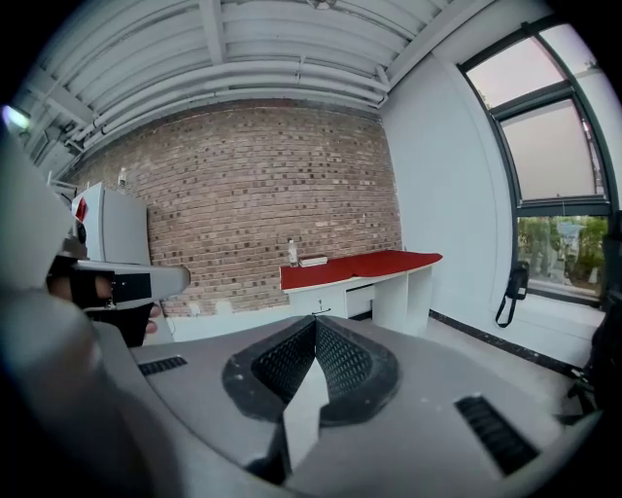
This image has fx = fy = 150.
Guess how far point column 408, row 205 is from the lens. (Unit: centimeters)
Around 146.4 cm
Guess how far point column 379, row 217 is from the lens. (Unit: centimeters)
Around 154.2 cm
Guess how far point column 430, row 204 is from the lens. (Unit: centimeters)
Around 119.0 cm
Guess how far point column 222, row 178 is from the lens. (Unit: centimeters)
Around 113.3 cm
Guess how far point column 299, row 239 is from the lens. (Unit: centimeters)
Around 134.0 cm
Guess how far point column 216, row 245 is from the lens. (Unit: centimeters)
Around 115.8 cm
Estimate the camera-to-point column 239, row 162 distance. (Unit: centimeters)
Around 116.2 cm
